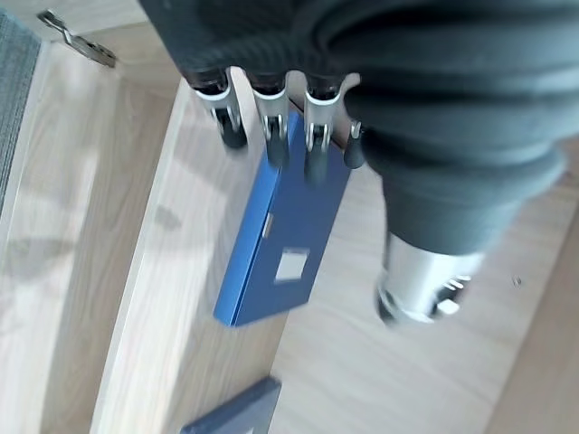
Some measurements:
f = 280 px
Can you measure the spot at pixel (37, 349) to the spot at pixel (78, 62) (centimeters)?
55.5 centimeters
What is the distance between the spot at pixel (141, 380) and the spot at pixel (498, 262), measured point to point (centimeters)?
53.5 centimeters
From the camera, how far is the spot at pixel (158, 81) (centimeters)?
52.3 centimeters
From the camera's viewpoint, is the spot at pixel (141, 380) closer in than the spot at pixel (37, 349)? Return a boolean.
True
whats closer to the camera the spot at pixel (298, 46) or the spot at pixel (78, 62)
The spot at pixel (298, 46)
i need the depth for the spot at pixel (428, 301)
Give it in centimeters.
16.3 centimeters
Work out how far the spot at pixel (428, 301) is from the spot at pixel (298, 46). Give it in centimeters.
14.7 centimeters
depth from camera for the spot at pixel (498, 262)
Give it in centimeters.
45.7 centimeters
